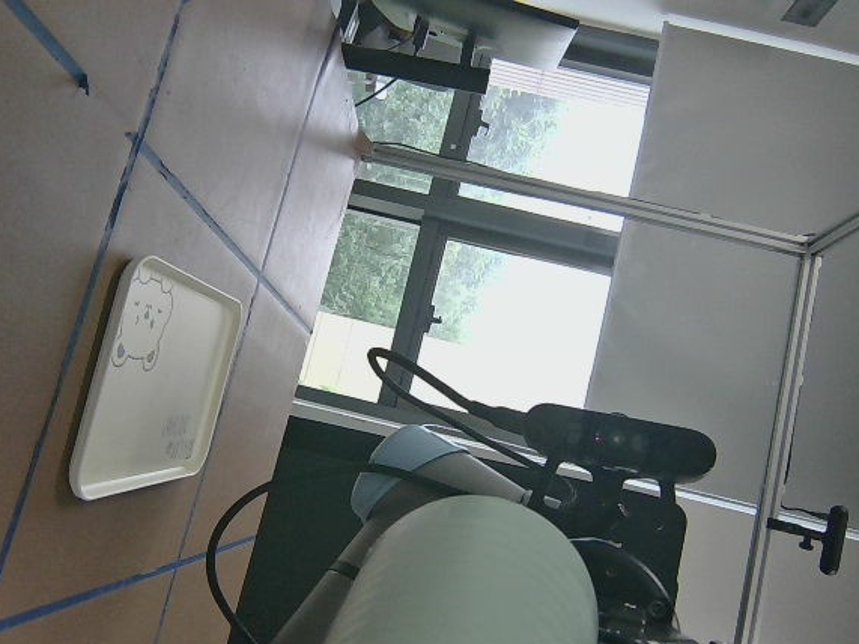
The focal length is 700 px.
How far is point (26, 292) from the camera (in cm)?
47.9
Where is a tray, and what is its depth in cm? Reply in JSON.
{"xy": [169, 349], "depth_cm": 72.7}
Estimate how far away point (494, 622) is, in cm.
14.0
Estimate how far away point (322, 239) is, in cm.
127.2
